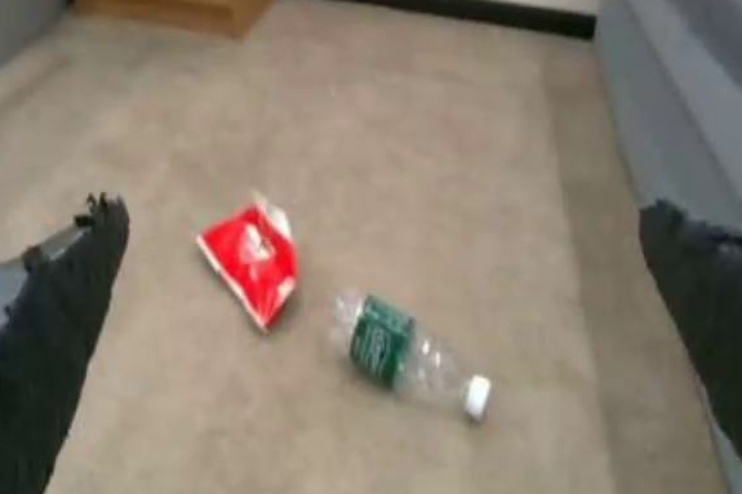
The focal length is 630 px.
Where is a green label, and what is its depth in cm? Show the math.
Pixel: (383, 328)
Opposite edges: (354, 333), (407, 352)
Apparent size = √((407 − 354)² + (352 − 333)²) = 56 px
True size ≈ 5.8 cm
Depth = focal length × true size / apparent size = 630 × 5.8 / 56 = 65.2 cm
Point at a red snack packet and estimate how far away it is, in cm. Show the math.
Pixel: (250, 250)
Opposite edges: (229, 285), (290, 239)
Apparent size = √((290 − 229)² + (285 − 239)²) = 76 px
True size ≈ 8.7 cm
Depth = focal length × true size / apparent size = 630 × 8.7 / 76 = 72.1 cm
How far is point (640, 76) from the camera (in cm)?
103.8
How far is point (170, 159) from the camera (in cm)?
100.7
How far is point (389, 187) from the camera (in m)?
0.988
